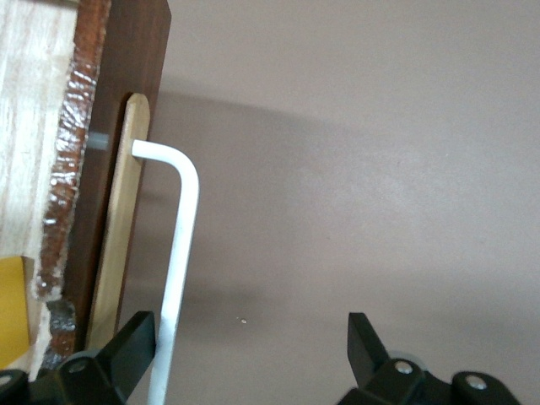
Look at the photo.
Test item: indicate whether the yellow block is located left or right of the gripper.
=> Left
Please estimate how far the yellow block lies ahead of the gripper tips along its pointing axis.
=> ~0.9 cm
